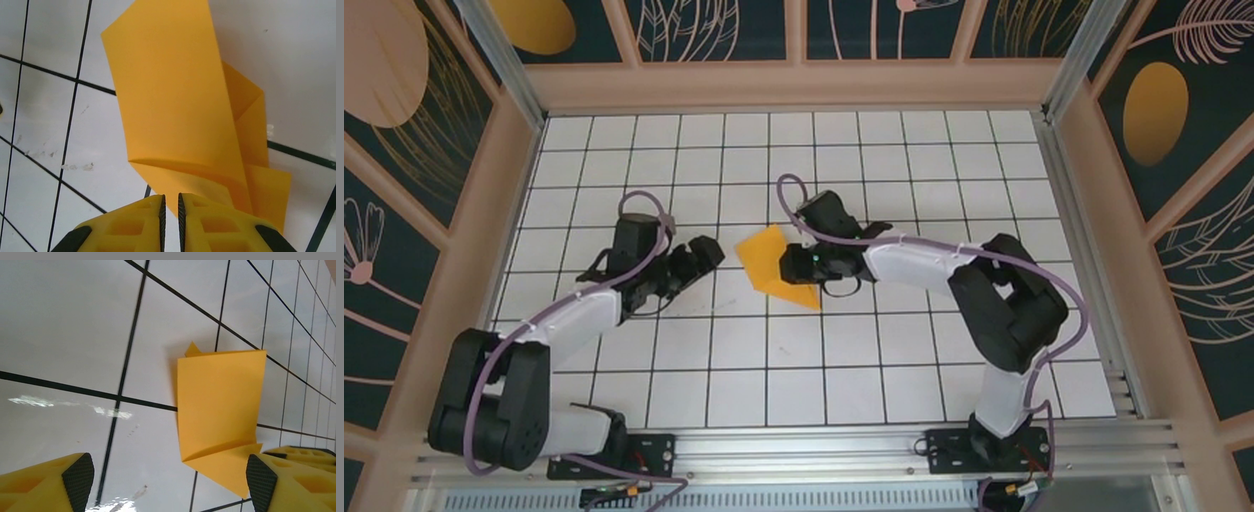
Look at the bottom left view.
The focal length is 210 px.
Input: Along the optical axis, what's the offset from the point at 141,408 to the creased paper seen at 218,401?
Options: 8.3 cm | 17.2 cm | 4.0 cm
Output: 4.0 cm
Input: Is the distance from the camera to the point at 170,427 smaller than the distance from the camera to the point at 88,278?
Options: No | Yes
Output: No
Input: Looking at this photo, is the point at 53,379 or the point at 109,345 farther from where the picture was taken?
Options: the point at 109,345 | the point at 53,379
Output: the point at 109,345
Input: Quick one: depth of the point at 41,465?
Options: 7.7 cm | 29.0 cm | 15.0 cm
Output: 7.7 cm
Input: is the point at 234,332 further away than 9.9 cm from cam
Options: No | Yes
Output: Yes
